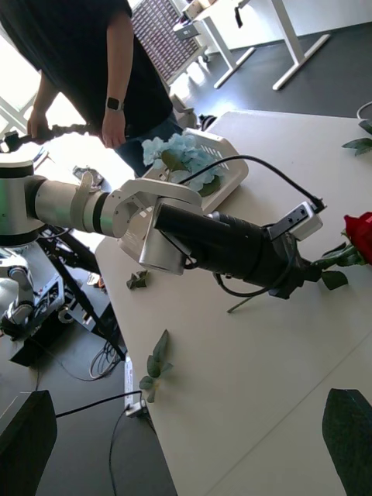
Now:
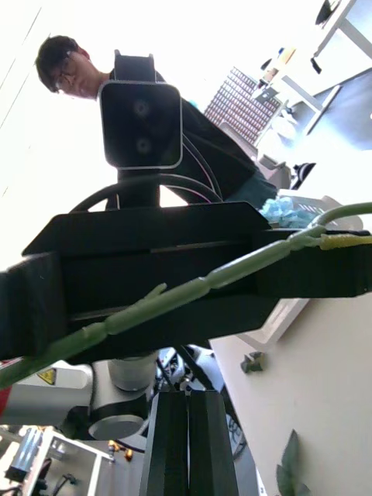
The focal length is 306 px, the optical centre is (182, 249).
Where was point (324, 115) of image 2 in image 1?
[235, 73]
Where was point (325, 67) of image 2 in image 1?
[246, 22]
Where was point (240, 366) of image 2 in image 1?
[126, 284]
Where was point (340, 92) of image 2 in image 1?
[253, 55]
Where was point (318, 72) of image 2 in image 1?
[239, 26]
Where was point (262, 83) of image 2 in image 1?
[185, 17]
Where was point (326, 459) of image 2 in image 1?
[188, 347]
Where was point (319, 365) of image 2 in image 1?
[194, 280]
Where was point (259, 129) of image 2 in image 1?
[173, 69]
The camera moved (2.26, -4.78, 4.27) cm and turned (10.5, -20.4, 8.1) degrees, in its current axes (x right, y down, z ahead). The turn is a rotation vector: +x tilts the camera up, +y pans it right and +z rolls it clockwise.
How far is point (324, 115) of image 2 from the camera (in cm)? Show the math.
Same point in image 1: (235, 73)
Lens distortion: small
Corrected for the turn = (235, 73) rotated by (-10.5, 20.4, -8.1) degrees = (325, 113)
Shift in y = 113 - 115 = -2 px, too small to triangulate
Depth by eye ~ 313.1 cm
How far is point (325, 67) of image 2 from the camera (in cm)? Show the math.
Same point in image 1: (246, 22)
Lens distortion: small
Corrected for the turn = (246, 22) rotated by (-10.5, 20.4, -8.1) degrees = (327, 64)
Shift in y = 64 - 67 = -3 px, too small to triangulate
Depth by eye ~ 302.3 cm
